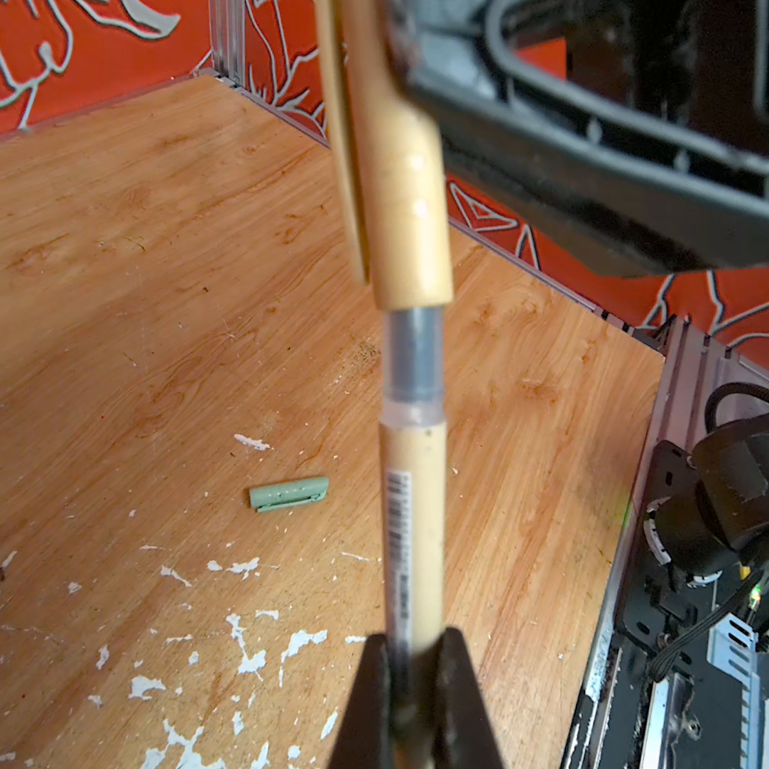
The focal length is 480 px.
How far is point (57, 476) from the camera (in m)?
0.328
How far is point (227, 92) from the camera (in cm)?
65.4
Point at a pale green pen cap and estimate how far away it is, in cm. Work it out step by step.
Location: (277, 496)
Endpoints: (250, 501), (328, 488)
Apparent size = sqrt((328 - 250)^2 + (501 - 488)^2) = 79 px
Actual size: about 5.6 cm
Depth = focal length * actual size / apparent size = 480 * 5.6 / 79 = 34.0 cm
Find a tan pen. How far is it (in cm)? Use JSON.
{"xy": [382, 135], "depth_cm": 7.4}
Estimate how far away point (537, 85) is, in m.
0.071
